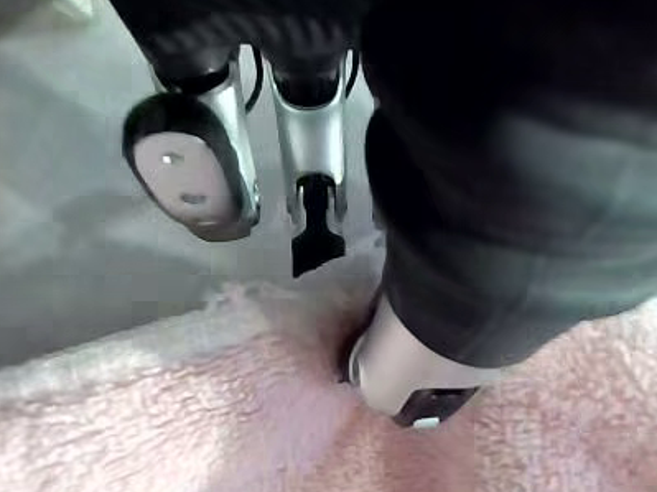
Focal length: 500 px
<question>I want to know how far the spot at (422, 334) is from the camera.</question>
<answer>8.4 centimeters</answer>
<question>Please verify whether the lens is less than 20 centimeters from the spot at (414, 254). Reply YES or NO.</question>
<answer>YES</answer>
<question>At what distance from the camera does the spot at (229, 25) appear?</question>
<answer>9.1 centimeters</answer>
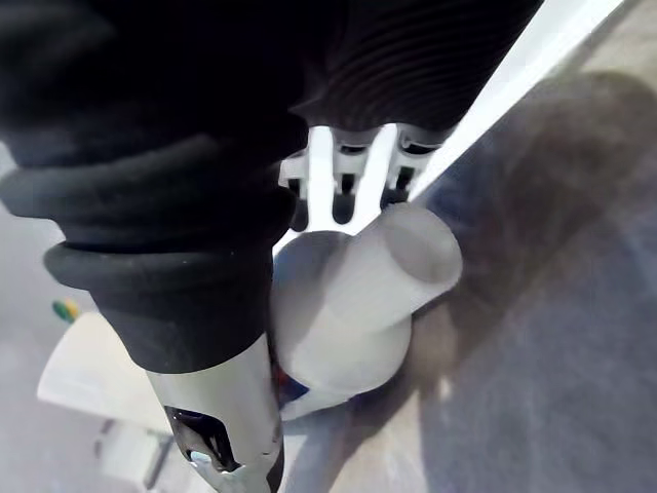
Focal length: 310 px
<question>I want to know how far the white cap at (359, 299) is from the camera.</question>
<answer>8.1 centimeters</answer>
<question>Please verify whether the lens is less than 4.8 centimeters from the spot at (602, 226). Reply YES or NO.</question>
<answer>NO</answer>
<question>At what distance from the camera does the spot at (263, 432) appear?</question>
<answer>8.9 centimeters</answer>
